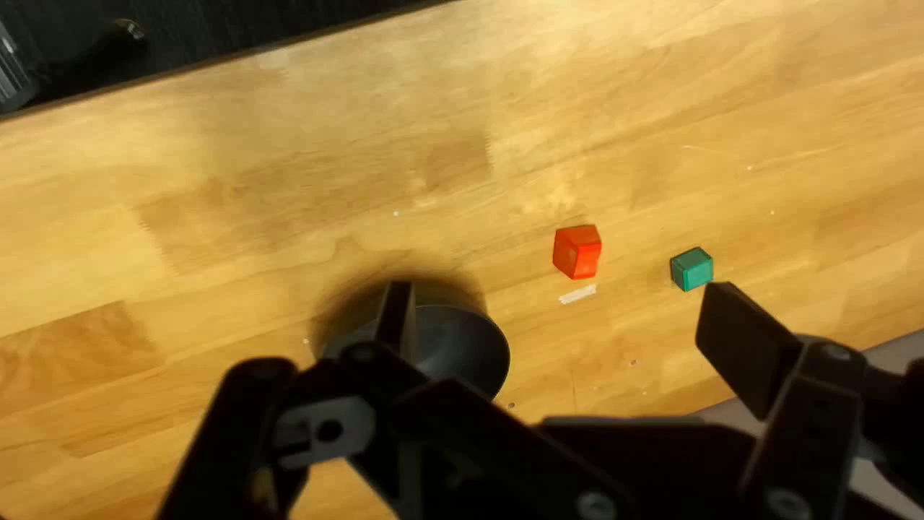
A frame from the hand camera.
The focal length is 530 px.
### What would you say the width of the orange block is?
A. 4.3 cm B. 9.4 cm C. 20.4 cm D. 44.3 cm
A.

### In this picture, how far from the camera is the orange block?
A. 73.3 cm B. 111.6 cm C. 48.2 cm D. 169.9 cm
C.

